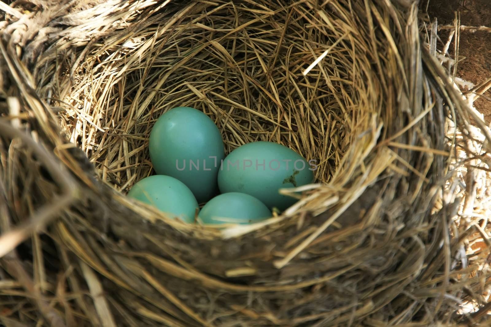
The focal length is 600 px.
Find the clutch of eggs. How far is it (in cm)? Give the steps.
Location: (216, 171)
Endpoints: (151, 160), (310, 182)
Apparent size = √((310 − 151)² + (182 − 160)²) = 161 px
True size ≈ 4.8 cm
Distance from the camera = focal length × true size ÷ apparent size = 600 × 4.8 ÷ 161 = 17.9 cm
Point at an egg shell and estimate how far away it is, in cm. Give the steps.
Location: (266, 173)
Endpoints: (220, 170), (313, 175)
Apparent size = √((313 − 220)² + (175 − 170)²) = 93 px
True size ≈ 2.8 cm
Distance from the camera = focal length × true size ÷ apparent size = 600 × 2.8 ÷ 93 = 18.1 cm
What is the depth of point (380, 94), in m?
0.158
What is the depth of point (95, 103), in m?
0.190
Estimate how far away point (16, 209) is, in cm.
14.0
